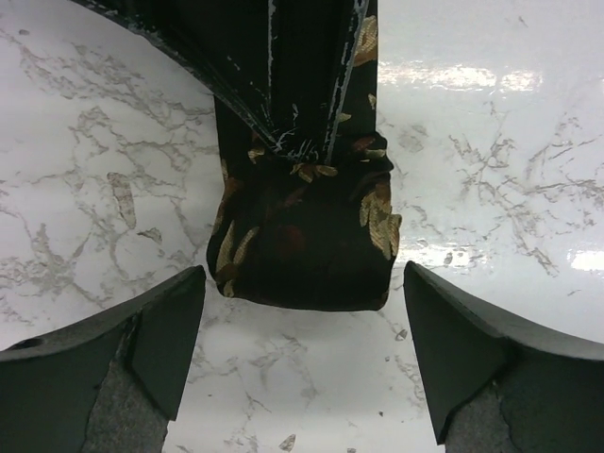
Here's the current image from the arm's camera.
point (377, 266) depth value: 12.3 cm.
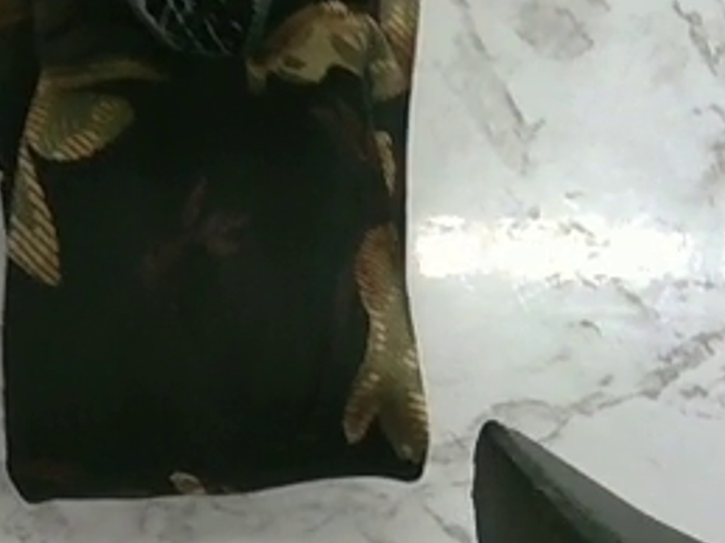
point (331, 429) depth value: 12.9 cm.
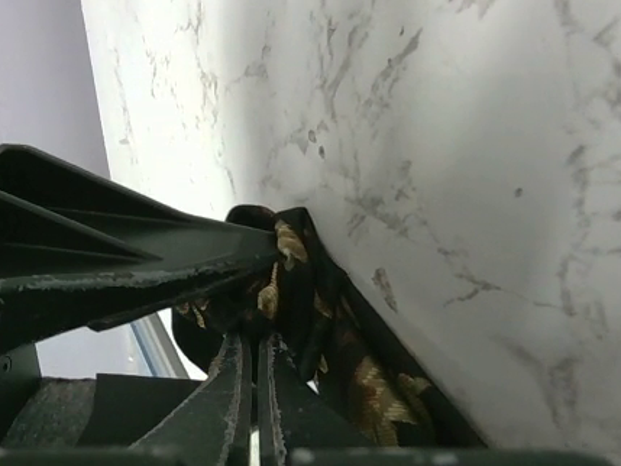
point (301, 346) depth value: 15.1 cm.
